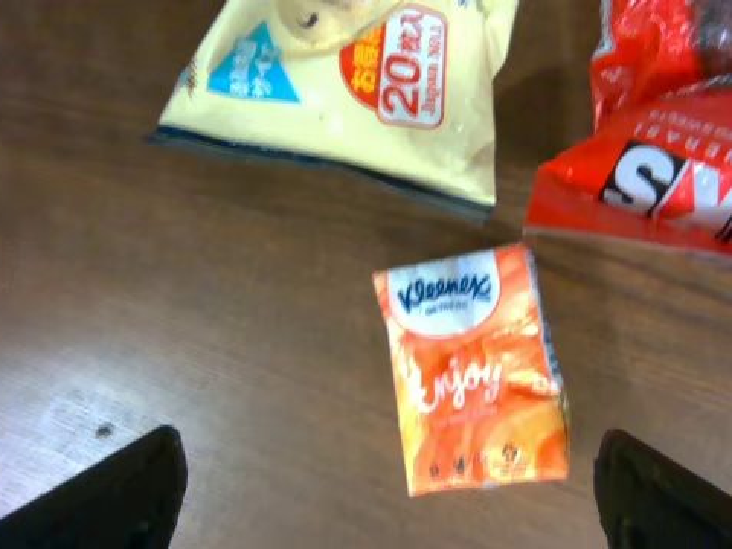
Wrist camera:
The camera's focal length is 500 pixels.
With respect to the fingers, the yellow snack bag at (333, 83) is located on the left.
Looking down the gripper's axis, the fingertips are behind the yellow snack bag at (333, 83) by 4 in.
In this camera frame, the fingers aim at the yellow snack bag at (333, 83) once they move up.
